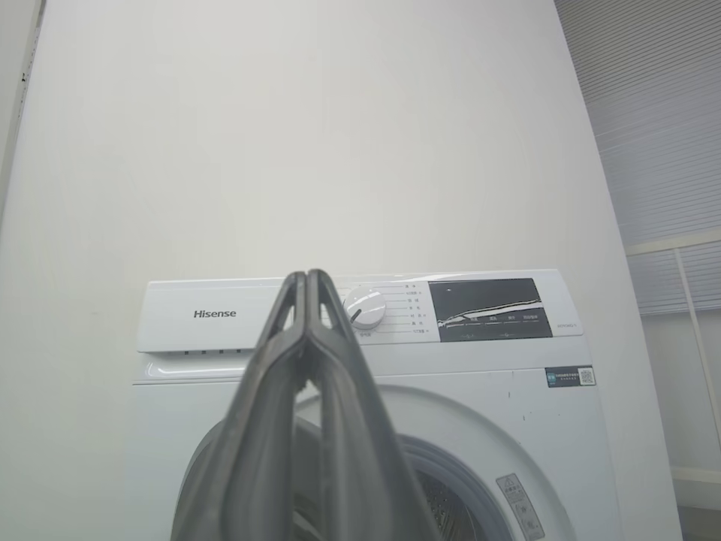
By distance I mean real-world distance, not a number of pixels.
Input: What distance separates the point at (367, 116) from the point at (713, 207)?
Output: 109.9 cm
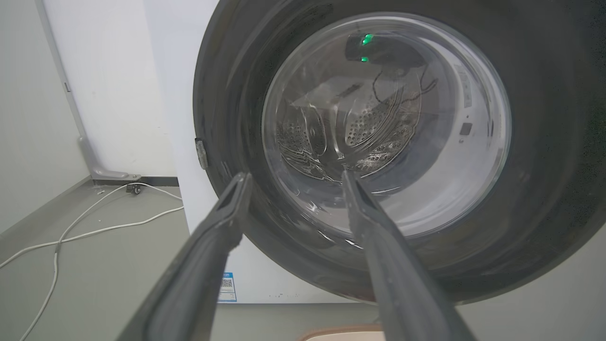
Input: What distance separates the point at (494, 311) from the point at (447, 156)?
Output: 50.4 cm
